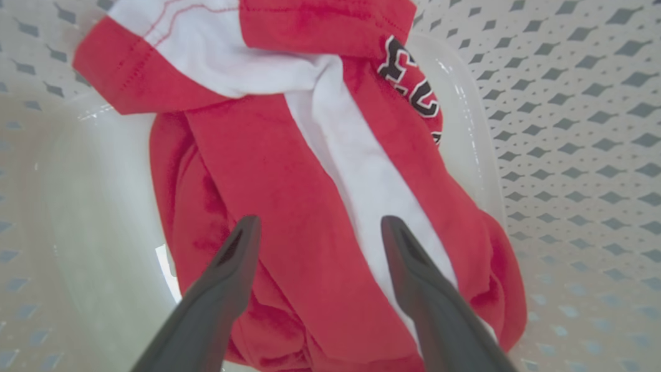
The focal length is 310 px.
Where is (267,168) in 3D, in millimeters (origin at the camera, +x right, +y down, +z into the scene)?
(-24, -6, 116)

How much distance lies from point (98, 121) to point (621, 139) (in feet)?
0.721

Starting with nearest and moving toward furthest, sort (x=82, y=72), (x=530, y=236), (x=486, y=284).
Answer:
(x=82, y=72)
(x=486, y=284)
(x=530, y=236)

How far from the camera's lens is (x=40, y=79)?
10.5cm

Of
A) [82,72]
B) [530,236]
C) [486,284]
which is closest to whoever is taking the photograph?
[82,72]

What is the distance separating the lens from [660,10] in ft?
0.315

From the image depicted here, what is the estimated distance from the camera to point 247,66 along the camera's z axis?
0.359 feet

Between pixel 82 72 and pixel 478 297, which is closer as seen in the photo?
pixel 82 72

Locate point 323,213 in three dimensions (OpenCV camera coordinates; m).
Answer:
(-0.003, 0.011, 0.122)

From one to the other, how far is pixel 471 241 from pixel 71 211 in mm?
175

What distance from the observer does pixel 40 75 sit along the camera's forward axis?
0.337 feet

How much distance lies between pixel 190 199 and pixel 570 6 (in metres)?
0.164

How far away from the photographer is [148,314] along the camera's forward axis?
14.4 cm

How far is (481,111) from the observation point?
6.77 inches

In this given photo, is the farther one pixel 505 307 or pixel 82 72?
pixel 505 307

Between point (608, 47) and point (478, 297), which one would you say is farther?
point (478, 297)

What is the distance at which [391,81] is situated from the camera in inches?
4.96

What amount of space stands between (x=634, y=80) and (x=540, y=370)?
13.1cm

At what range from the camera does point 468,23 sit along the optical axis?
14.6cm

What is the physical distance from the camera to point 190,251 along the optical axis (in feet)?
0.380

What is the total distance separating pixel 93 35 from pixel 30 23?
1.6 centimetres

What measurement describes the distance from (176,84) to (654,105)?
17.4cm

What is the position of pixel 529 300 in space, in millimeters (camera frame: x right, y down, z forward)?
(108, 62, 166)
